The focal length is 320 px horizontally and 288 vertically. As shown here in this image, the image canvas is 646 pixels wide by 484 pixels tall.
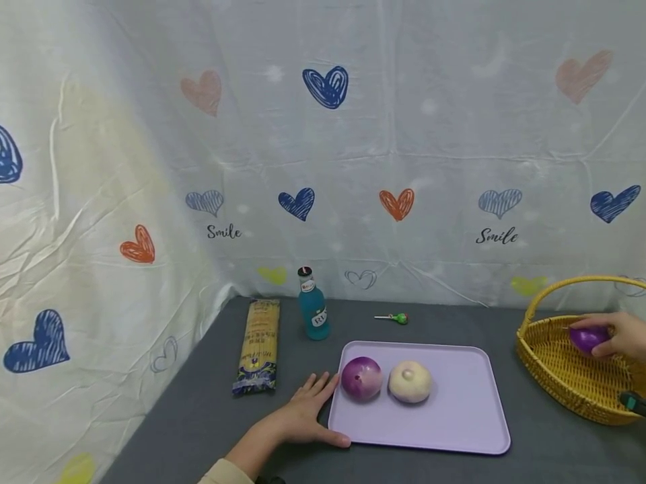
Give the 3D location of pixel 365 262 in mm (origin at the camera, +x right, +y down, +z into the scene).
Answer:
(103, 54, 756)

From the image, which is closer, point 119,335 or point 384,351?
point 119,335

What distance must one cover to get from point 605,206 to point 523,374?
15.29 inches

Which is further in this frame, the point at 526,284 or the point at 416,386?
the point at 526,284

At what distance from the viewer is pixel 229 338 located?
2.515 feet

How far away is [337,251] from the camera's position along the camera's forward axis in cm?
75.3

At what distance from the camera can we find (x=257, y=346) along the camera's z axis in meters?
0.707

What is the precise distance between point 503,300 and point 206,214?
73.2 cm

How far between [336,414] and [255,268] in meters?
0.435

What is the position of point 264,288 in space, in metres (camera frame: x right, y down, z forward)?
(-0.155, 0.140, 0.890)

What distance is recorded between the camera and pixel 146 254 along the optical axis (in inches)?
25.29

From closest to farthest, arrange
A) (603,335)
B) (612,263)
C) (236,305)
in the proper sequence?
(603,335)
(612,263)
(236,305)

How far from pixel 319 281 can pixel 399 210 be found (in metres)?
0.308

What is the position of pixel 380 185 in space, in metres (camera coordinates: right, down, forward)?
(0.115, -0.125, 0.625)

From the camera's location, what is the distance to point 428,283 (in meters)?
0.746

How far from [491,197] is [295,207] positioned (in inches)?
15.91

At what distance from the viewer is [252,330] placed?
0.749 meters

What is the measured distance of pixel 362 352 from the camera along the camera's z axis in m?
0.673

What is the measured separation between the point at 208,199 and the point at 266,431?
1.689 feet

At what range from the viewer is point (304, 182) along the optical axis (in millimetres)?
662

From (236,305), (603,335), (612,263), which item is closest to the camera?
(603,335)

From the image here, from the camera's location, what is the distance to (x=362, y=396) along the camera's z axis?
0.575 meters

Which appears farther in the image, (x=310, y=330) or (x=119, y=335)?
(x=310, y=330)
